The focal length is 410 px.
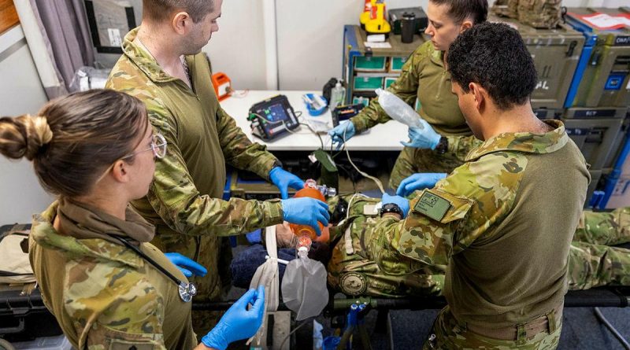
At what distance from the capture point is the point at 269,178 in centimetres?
192

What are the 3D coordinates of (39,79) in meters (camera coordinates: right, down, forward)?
(-1.67, -0.58, 2.50)

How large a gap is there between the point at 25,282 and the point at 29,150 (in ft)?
3.92

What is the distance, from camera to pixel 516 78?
108 centimetres

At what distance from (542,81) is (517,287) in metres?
1.84

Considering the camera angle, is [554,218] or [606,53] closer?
[554,218]

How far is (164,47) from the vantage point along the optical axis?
1375mm

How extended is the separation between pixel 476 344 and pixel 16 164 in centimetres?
250

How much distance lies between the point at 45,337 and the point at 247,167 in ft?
3.67

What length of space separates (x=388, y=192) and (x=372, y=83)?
2.66 feet

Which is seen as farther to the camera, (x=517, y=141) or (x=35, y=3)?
(x=35, y=3)

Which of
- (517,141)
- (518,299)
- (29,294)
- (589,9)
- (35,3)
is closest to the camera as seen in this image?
(517,141)

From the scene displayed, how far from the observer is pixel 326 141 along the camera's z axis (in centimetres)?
262

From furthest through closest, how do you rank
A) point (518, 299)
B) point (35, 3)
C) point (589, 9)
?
point (589, 9), point (35, 3), point (518, 299)

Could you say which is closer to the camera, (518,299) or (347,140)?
(518,299)

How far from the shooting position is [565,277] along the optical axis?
4.32 feet

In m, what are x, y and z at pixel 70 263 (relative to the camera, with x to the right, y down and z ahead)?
(-0.50, 0.18, 0.84)

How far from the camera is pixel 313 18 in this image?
10.1ft

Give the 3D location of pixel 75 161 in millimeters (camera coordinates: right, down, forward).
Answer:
(-467, -26, 806)

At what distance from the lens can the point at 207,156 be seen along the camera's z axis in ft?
4.96

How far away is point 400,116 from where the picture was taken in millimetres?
2041

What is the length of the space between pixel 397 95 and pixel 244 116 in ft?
3.73

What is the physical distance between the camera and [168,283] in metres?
0.99
